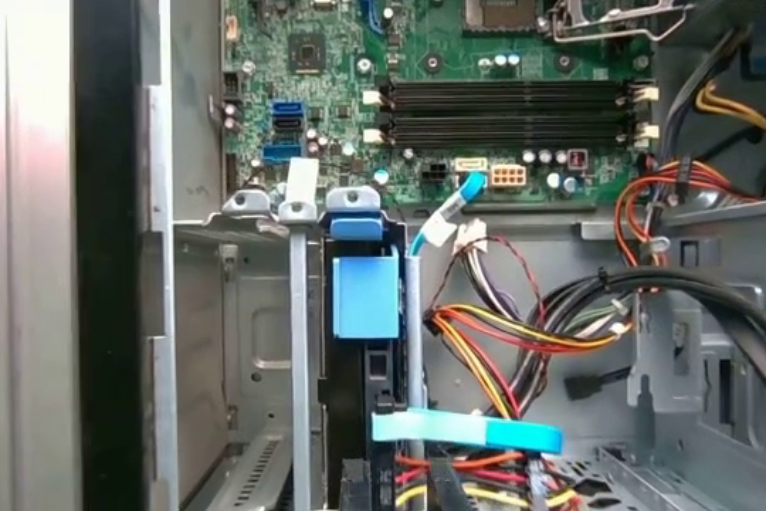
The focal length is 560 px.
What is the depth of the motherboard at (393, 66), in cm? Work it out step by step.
Actual size ~ 24.4 cm
Endpoints: (224, 66), (650, 66)
Apparent size = 650 - 224 = 426 px
Depth = focal length * actual size / apparent size = 560 * 24.4 / 426 = 32.1 cm
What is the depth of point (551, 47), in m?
0.320
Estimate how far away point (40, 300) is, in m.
0.344
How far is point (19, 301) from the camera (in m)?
0.343
